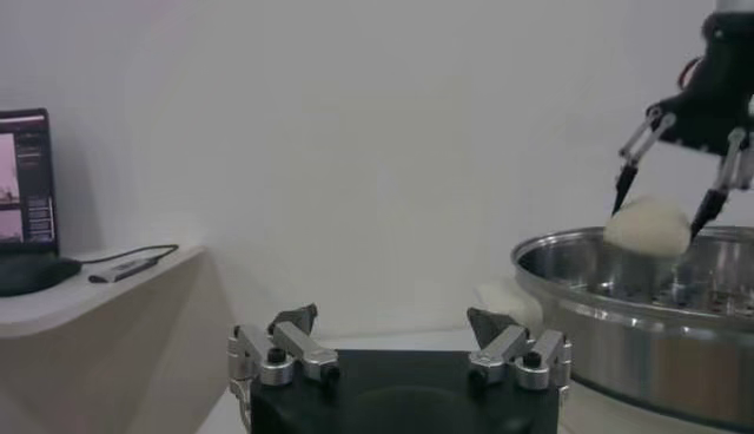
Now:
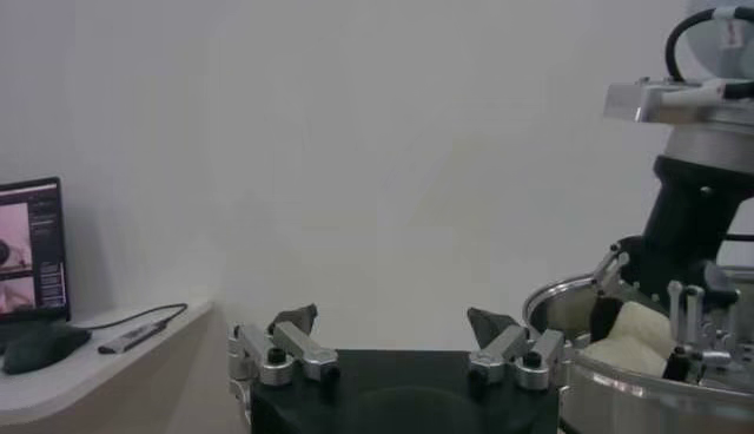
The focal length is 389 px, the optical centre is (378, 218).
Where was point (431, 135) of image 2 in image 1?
[433, 88]
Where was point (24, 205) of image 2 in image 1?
[10, 136]
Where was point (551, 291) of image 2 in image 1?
[541, 242]
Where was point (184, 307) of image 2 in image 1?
[175, 247]
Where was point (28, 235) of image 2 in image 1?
[15, 167]
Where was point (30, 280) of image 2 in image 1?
[17, 213]
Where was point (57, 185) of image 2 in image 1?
[44, 117]
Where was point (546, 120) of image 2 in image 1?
[549, 80]
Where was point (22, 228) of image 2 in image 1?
[8, 159]
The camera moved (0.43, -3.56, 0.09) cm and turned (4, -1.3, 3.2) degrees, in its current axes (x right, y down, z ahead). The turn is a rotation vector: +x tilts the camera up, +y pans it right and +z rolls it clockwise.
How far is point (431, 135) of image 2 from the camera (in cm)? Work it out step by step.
In image 1: (433, 88)
Lens distortion: small
Without the rotation = (433, 88) rotated by (-4, 1.3, -3.2) degrees = (434, 114)
Disparity in y = 114 - 135 = -21 px
Pixels from centre = 114 - 218 = -104 px
Depth = (focal length * move down - pixels from centre * move ahead) / disparity = (389 * (-3.56) - (-104) * 0.09) / (-21) = (-1384.84 - (-9.36)) / (-21) = -1375.48 / (-21) = 65.5 cm
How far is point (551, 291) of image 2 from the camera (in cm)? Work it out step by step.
In image 1: (541, 242)
Lens distortion: small
Without the rotation = (541, 242) rotated by (-4, 1.3, -3.2) degrees = (554, 260)
Disparity in y = 260 - 291 = -31 px
Pixels from centre = 260 - 218 = 42 px
Depth = (focal length * move down - pixels from centre * move ahead) / disparity = (389 * (-3.56) - 42 * 0.09) / (-31) = (-1384.84 - 3.78) / (-31) = -1388.62 / (-31) = 44.8 cm
